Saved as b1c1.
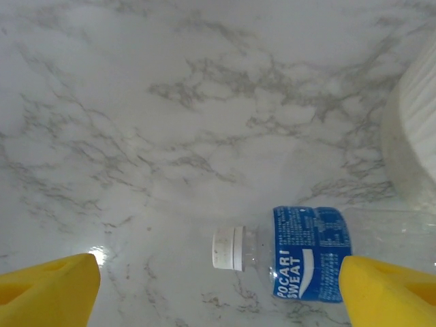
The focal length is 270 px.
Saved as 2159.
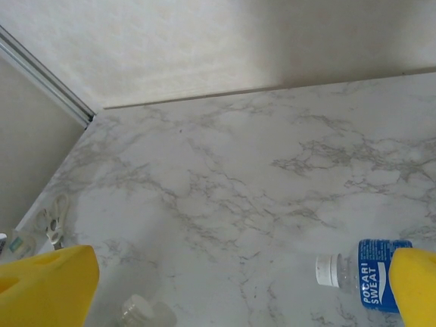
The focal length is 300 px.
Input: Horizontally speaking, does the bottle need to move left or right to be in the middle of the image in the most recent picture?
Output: Left.
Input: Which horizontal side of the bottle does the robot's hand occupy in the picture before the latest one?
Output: Left.
